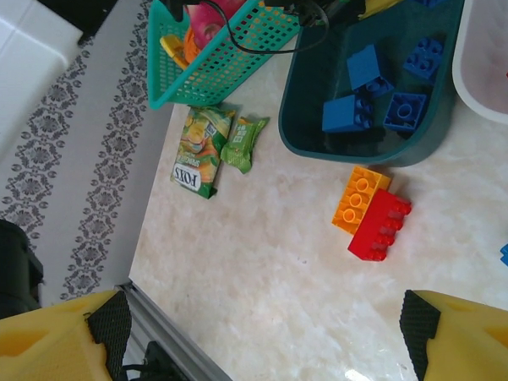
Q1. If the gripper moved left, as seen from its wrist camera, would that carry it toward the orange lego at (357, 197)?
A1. no

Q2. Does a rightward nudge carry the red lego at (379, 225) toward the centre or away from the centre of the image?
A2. away from the centre

